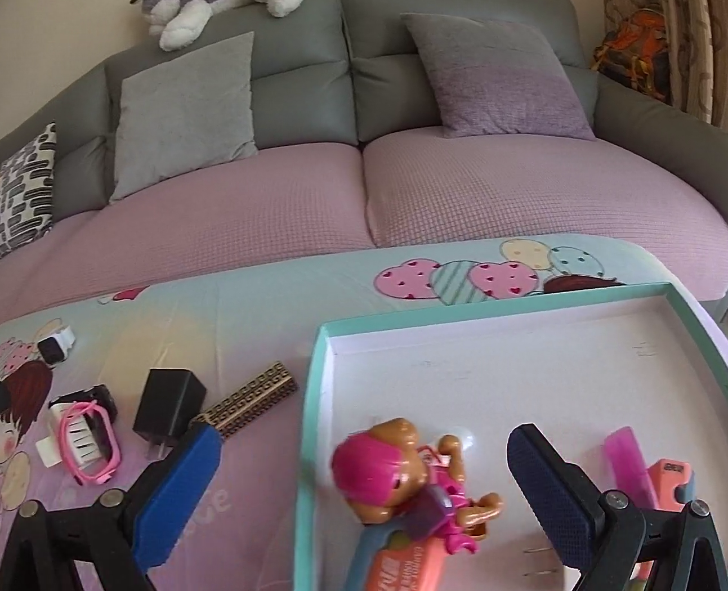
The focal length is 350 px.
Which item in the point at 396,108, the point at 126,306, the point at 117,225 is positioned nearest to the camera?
the point at 126,306

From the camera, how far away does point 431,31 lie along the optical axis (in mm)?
648

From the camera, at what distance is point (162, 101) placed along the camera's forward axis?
64.9 cm

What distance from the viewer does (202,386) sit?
0.747 ft

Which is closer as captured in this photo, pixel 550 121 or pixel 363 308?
pixel 363 308

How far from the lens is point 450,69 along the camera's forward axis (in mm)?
642

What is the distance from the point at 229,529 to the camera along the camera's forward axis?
0.153 meters

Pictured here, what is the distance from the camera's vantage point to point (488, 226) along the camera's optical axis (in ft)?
1.339

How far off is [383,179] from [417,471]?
515 mm

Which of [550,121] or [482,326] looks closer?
[482,326]

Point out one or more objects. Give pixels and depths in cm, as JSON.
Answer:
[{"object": "grey sofa", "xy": [356, 67], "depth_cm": 78.9}]

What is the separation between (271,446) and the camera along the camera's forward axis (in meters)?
0.196

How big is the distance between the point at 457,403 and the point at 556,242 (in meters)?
0.233

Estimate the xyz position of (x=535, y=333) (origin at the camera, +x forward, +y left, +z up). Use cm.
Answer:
(22.8, -12.4, -2.6)

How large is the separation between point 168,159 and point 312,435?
76.1 cm

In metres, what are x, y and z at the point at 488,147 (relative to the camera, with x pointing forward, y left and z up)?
(0.582, -0.232, 0.282)

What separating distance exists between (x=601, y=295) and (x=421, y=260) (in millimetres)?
168

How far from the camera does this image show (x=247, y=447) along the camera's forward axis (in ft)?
0.643
